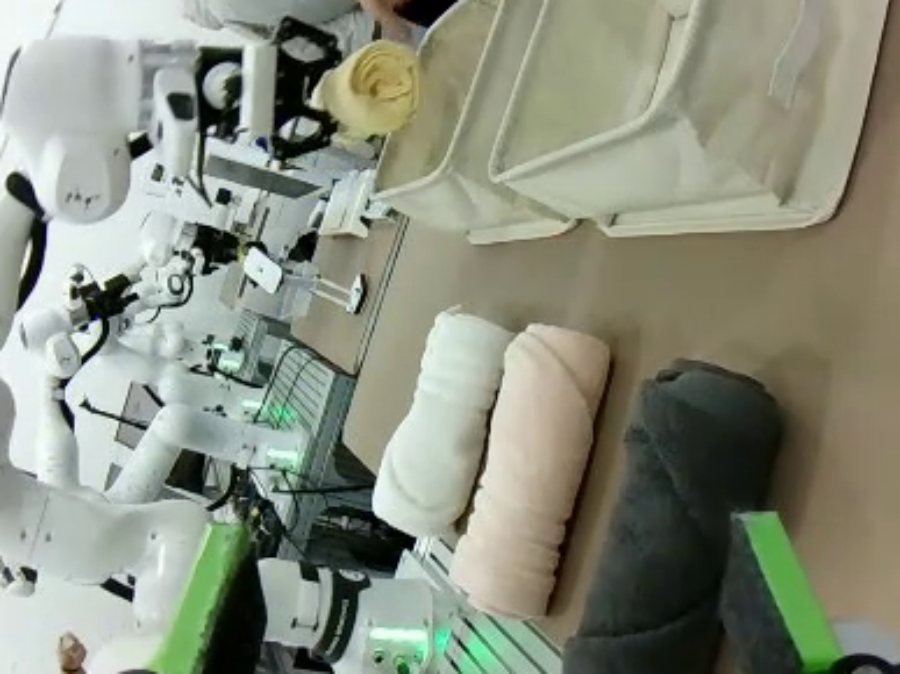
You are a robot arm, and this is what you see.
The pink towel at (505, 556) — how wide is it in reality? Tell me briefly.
6.9 centimeters or so.
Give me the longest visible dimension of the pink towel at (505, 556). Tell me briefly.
Around 21.2 centimeters, longest side.
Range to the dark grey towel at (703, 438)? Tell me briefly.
Approximately 41.8 centimeters.
